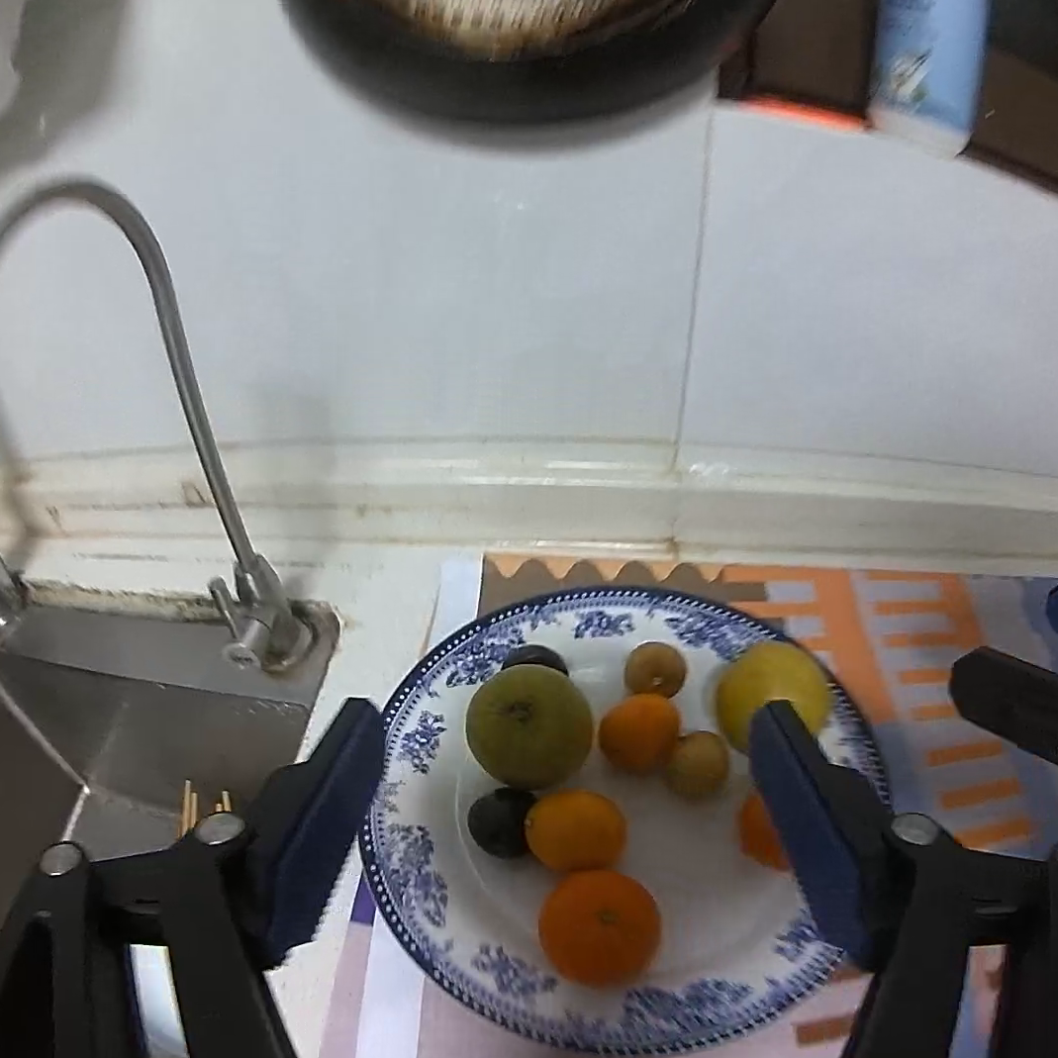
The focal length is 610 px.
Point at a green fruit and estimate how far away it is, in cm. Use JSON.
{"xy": [528, 731], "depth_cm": 21.3}
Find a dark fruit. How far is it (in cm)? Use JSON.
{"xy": [501, 820], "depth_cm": 20.4}
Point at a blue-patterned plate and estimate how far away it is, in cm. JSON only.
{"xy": [417, 878], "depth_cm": 19.5}
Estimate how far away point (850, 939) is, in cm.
6.3
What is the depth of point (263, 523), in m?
0.352
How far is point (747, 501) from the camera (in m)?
0.339
